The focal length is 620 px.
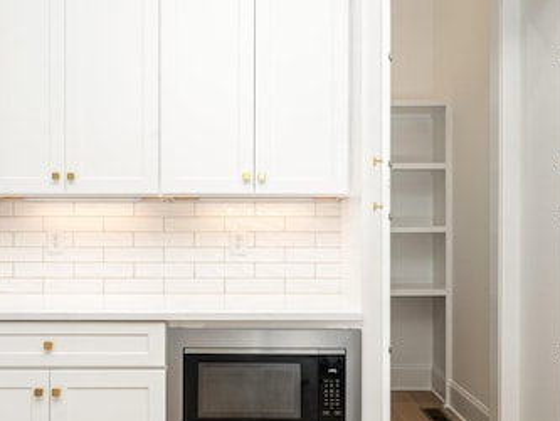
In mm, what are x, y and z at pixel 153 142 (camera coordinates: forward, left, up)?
(2816, 576, 308)

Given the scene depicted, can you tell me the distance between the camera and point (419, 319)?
4822 millimetres

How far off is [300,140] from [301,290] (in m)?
0.78

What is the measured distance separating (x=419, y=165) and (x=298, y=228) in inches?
68.5

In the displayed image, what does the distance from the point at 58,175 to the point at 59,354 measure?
0.82 metres

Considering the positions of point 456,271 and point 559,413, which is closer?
point 559,413

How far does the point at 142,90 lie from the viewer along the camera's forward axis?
2819 mm

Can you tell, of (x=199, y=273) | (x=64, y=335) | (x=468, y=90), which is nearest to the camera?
(x=64, y=335)

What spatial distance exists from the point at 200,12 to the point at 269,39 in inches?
13.2

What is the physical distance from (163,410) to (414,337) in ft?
9.24

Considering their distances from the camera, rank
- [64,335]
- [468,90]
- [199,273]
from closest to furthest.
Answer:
[64,335], [199,273], [468,90]

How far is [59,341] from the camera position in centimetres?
245

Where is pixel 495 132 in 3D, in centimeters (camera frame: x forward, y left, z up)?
(330, -112, 40)

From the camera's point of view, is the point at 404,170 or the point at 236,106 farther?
the point at 404,170

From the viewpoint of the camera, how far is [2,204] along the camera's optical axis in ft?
10.2

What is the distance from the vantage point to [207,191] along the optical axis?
2820mm

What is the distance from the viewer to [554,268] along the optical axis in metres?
2.79

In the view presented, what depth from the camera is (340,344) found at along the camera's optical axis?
2.50 m

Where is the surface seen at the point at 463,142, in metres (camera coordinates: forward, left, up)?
(4.32, -1.25, 0.46)

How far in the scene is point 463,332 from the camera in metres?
4.21

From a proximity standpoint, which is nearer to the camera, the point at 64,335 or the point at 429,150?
the point at 64,335

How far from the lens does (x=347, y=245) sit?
2930 millimetres

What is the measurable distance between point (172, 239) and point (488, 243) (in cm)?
191
